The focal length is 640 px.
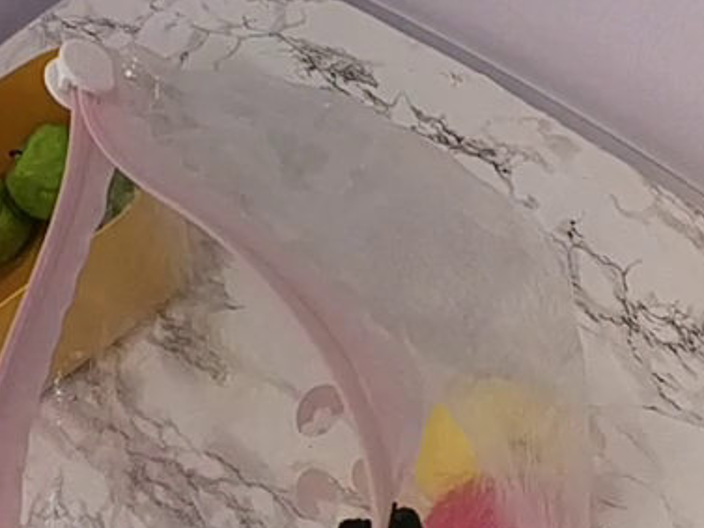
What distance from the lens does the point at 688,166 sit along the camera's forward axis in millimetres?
440

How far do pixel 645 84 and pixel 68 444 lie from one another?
484 millimetres

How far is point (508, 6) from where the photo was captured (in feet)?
1.564

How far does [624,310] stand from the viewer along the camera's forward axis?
398mm

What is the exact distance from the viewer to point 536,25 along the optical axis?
46.8 centimetres

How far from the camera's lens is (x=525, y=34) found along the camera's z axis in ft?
1.591

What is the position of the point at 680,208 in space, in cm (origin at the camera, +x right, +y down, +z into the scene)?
(24.0, -3.8, 42.8)

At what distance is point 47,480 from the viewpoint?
39.6cm

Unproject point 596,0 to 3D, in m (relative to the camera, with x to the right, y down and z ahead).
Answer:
(0.173, -0.183, 0.405)

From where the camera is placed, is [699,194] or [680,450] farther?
[699,194]

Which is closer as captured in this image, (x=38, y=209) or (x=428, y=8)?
(x=38, y=209)

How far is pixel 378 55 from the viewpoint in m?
0.550

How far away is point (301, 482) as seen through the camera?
37.5 centimetres

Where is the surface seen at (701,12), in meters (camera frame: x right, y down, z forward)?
(0.221, -0.155, 0.342)

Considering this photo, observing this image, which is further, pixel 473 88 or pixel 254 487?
pixel 473 88

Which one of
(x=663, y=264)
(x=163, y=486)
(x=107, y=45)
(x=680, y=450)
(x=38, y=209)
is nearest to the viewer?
(x=680, y=450)

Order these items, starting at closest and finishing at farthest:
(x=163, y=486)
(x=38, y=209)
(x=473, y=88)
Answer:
(x=163, y=486), (x=38, y=209), (x=473, y=88)

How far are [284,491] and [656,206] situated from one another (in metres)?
0.322

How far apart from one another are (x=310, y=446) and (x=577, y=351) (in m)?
0.177

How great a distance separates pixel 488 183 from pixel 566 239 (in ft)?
0.236

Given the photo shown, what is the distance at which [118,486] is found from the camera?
1.273 feet

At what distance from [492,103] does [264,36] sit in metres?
0.234

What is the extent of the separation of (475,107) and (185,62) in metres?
0.283
